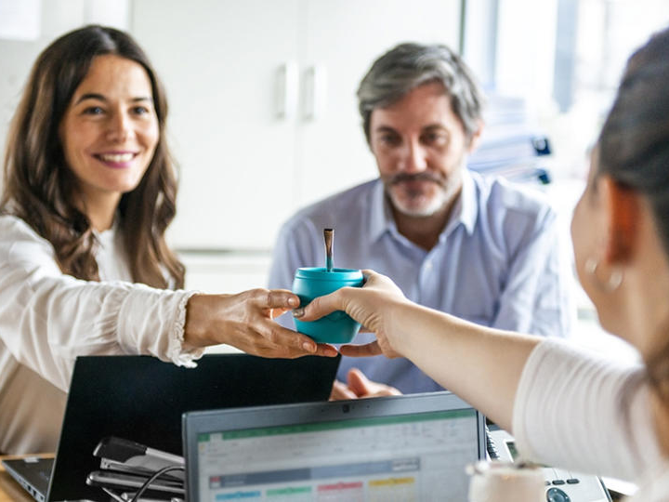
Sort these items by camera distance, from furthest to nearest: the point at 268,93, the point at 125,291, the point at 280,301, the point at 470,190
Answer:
the point at 268,93 → the point at 470,190 → the point at 125,291 → the point at 280,301

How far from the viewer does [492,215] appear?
231 cm

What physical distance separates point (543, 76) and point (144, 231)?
177 centimetres

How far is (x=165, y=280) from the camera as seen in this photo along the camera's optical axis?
6.93 ft

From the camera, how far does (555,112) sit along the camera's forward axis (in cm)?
329

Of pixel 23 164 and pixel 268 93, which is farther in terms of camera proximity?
pixel 268 93

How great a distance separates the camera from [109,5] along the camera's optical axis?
2.65 m

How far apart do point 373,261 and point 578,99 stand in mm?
1367

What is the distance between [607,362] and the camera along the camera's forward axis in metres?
1.00

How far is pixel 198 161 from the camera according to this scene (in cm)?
286

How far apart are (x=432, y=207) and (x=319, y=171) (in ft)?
2.52

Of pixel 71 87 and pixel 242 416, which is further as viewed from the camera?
pixel 71 87

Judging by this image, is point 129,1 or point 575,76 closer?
point 129,1

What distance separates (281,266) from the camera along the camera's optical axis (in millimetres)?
2254

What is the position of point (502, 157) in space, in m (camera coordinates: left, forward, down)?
(-0.52, 2.95, -0.29)

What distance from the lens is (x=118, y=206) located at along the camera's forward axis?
84.0 inches

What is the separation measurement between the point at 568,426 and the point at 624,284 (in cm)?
18

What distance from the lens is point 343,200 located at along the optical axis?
7.72 ft

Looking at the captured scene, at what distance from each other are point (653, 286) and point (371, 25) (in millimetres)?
2303

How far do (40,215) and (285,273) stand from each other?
0.60m

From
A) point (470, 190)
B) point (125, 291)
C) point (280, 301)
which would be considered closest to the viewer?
point (280, 301)

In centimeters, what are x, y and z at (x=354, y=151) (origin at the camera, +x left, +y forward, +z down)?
(-6, 301, -31)

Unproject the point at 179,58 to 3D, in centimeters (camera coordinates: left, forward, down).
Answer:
(45, 281, -57)
